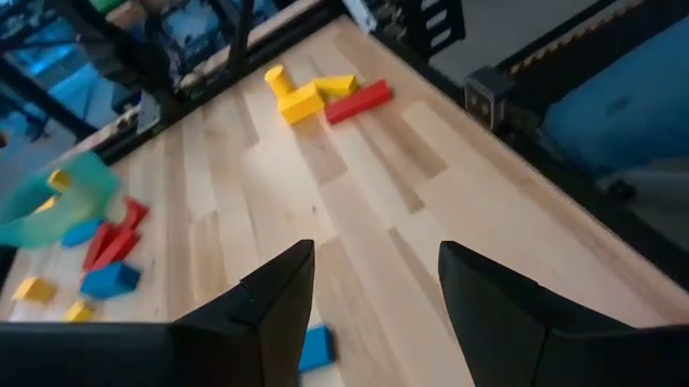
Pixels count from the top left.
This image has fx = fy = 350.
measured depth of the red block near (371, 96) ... 0.45 m
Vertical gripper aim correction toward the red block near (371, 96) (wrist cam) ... Up
